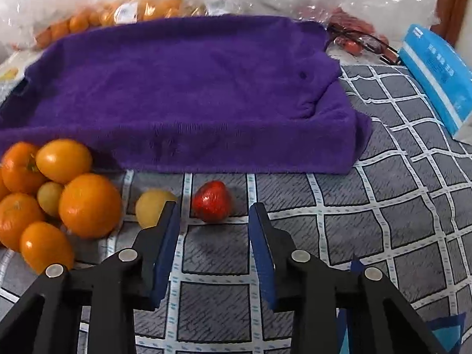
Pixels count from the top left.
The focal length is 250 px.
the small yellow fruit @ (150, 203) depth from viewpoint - 13.1 cm
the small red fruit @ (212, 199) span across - 2.3 cm
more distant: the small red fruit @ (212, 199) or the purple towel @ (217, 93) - the purple towel
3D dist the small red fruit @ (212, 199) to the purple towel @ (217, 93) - 11.5 cm
